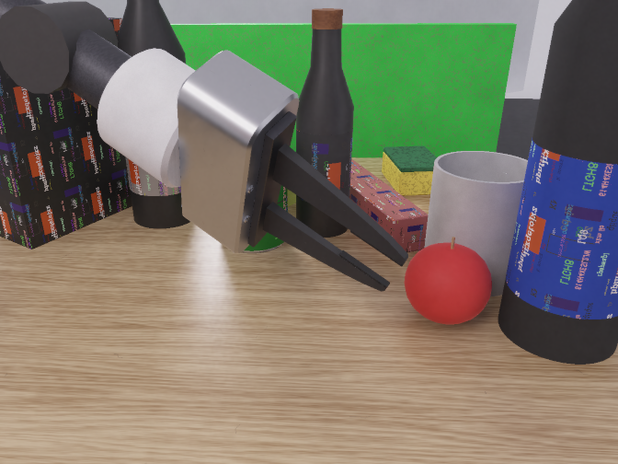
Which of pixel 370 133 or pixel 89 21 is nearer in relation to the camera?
pixel 89 21

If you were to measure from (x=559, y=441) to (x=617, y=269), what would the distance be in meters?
0.123

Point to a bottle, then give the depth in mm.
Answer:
(326, 118), 550 mm

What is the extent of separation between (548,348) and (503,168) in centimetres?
18.4

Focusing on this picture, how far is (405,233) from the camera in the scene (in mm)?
566

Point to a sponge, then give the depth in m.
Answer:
(408, 169), 0.705 m

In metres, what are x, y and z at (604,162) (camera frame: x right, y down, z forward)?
(0.186, -0.044, 0.356)

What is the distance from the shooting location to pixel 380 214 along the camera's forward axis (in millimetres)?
579

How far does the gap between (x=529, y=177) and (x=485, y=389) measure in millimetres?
154

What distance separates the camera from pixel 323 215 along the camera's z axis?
59.6 centimetres

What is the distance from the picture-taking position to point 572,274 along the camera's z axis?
0.391 metres

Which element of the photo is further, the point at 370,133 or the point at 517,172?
the point at 370,133

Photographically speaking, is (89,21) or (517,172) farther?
(517,172)

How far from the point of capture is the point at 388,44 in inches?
35.19

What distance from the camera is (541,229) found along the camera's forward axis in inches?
15.61

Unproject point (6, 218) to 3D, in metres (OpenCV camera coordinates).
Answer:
(-0.323, -0.014, 0.575)

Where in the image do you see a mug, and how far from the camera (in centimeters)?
(477,205), 46.8 centimeters

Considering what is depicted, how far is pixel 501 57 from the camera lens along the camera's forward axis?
0.900 metres

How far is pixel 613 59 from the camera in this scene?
1.091ft

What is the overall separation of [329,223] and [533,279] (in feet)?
0.790
